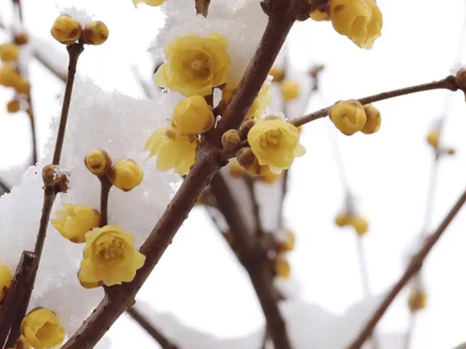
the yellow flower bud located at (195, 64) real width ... 2.3 cm
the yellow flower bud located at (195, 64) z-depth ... 44.4 cm
